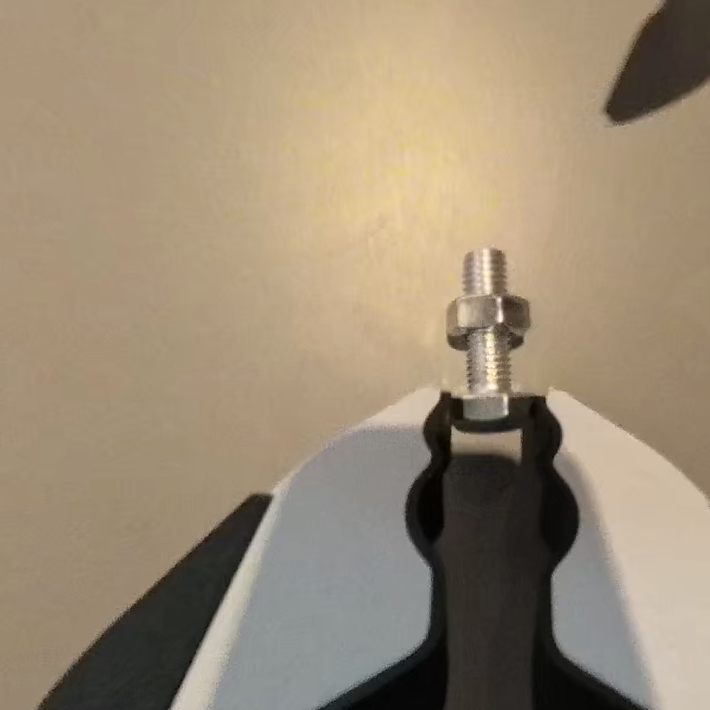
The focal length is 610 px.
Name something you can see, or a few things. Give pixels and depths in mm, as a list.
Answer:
- silver bolt (486, 362): 132 mm

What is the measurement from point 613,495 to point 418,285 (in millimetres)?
75

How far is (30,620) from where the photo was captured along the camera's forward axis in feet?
0.522

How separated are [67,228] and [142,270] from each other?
0.017 meters

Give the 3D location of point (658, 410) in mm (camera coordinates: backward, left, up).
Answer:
(-140, -77, -14)

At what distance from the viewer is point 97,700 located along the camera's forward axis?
6.8 cm

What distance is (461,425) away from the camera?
0.446 feet

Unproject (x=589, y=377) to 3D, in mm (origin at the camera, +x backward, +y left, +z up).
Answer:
(-143, -59, -6)

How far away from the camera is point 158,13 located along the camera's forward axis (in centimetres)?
15.6

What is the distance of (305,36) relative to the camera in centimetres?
15.2

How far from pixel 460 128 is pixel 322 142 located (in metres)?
0.031

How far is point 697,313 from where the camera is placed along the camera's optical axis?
0.457 ft

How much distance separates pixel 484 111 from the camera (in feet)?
0.482

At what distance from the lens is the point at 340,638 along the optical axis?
7.1 centimetres
